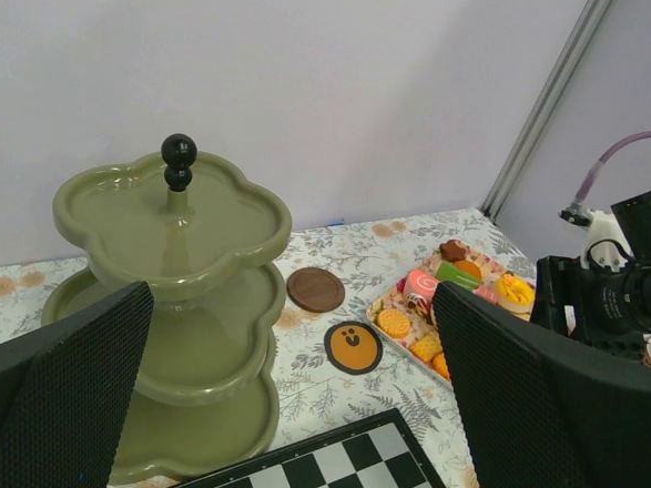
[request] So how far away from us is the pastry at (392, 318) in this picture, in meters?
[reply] Its depth is about 0.69 m.
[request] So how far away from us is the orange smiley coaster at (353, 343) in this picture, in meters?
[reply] Its depth is about 0.66 m.
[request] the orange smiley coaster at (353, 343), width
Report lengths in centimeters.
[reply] Maybe 8 cm.
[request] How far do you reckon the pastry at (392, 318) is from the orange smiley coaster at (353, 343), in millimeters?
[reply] About 74 mm, straight-line.
